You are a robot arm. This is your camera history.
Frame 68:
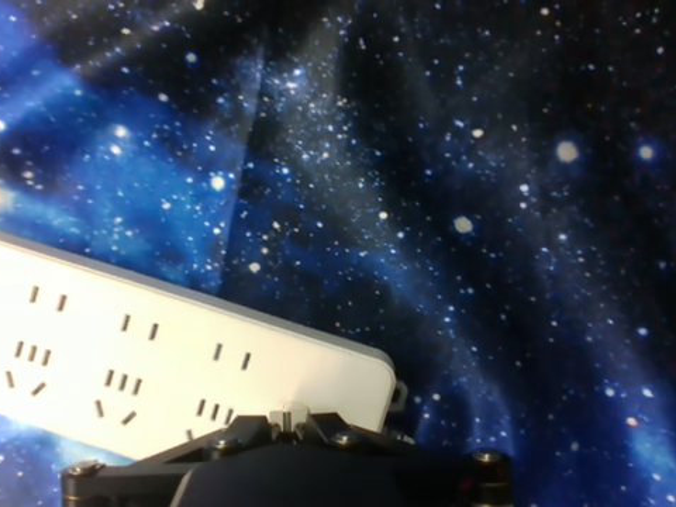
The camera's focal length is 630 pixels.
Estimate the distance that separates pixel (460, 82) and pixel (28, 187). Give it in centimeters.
20.6cm

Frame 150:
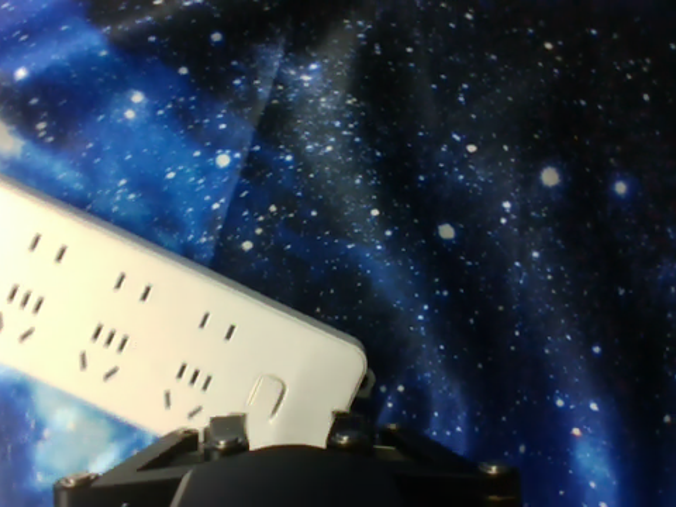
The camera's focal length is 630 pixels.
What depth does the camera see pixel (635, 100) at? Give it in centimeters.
30.8cm

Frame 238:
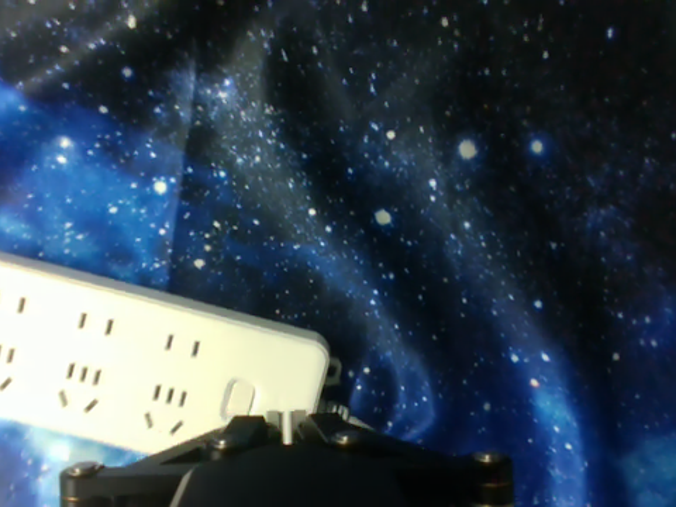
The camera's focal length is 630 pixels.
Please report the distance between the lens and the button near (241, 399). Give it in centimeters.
30.1cm

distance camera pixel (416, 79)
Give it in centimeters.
31.6cm

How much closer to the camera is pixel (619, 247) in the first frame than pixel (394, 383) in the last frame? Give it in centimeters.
4.4cm

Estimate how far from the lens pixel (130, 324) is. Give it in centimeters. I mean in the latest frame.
29.5cm

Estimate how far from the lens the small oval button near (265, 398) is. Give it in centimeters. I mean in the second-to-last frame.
28.4cm

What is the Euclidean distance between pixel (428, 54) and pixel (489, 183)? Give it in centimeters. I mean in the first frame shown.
6.4cm

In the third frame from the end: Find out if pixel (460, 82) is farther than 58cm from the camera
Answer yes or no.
no

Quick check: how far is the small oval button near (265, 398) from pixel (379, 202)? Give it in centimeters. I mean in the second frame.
10.5cm

